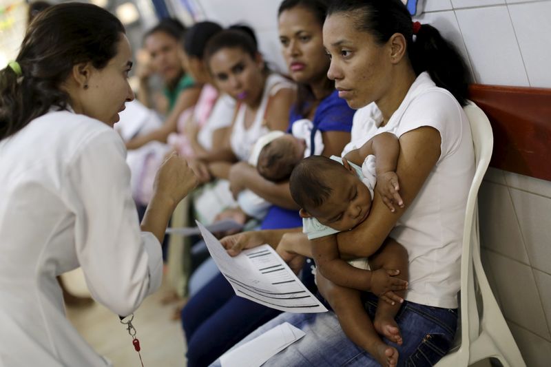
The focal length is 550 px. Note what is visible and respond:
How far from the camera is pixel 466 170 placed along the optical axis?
1493 millimetres

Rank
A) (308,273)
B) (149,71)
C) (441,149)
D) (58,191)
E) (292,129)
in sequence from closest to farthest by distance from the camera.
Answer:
1. (58,191)
2. (441,149)
3. (308,273)
4. (292,129)
5. (149,71)

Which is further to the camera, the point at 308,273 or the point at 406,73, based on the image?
the point at 308,273

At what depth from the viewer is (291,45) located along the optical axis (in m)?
2.27

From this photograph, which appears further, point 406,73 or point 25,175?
point 406,73

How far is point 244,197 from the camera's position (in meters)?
2.54

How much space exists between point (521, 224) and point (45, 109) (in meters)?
1.40

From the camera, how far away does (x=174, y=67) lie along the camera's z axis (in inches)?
161

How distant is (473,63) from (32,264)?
1.35m

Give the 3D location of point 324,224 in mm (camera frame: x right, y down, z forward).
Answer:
(134, 112, 1511)

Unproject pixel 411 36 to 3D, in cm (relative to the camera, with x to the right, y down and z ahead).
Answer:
(40, -43, 161)

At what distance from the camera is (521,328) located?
184cm

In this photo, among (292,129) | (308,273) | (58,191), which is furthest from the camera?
(292,129)

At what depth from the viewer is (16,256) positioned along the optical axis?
4.03 feet

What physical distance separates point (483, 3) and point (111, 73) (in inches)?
41.4

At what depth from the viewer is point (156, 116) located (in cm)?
425

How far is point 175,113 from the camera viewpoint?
391cm

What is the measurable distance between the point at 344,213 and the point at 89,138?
2.20 ft

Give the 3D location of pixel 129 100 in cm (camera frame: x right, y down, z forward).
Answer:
(-41, -24, 154)

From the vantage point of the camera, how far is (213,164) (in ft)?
9.89

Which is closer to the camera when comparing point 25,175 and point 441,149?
point 25,175

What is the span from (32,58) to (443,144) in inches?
42.0

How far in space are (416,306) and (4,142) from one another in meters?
1.15
